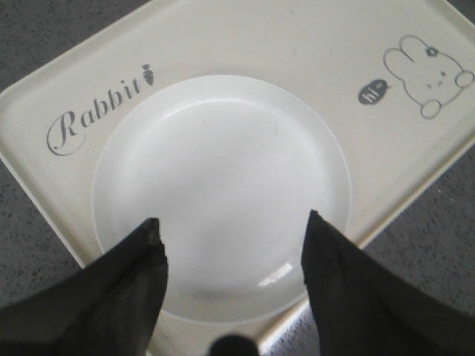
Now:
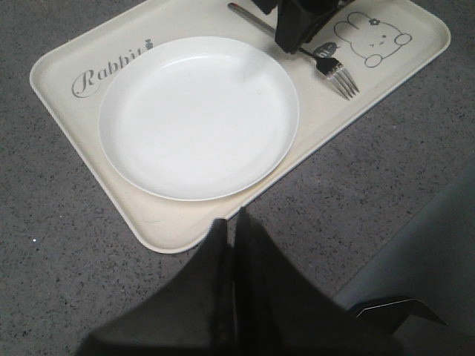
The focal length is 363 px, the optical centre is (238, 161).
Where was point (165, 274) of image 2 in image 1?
out of view
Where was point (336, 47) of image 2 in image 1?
[386, 86]
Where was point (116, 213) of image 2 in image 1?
hidden
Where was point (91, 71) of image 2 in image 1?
[71, 114]
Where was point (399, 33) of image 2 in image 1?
[461, 69]
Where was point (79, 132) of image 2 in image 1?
[64, 209]
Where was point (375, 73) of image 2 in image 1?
[433, 128]
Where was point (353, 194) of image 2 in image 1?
hidden
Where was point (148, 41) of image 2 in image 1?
[146, 67]
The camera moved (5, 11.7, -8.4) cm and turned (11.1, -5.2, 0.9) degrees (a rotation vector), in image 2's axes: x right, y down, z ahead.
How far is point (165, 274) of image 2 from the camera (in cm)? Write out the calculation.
In image 1: out of view, so can't triangulate
Estimated depth ≈ 28.5 cm
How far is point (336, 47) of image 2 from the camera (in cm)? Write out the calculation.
In image 1: (386, 86)
Lens distortion: small
With the camera's turn undone = (386, 86) rotated by (-11.1, 5.2, -0.9) degrees = (422, 153)
Shift in y = 153 − 47 = 106 px
Pixels from centre = 153 − 161 = -8 px
Depth = (focal length × move down − pixels from centre × move ahead) / shift = (363 × 11.7 − (-8) × (-8.4)) / 106 = (4247.1 − 67.2) / 106 = 4179.9 / 106 = 39.4 cm
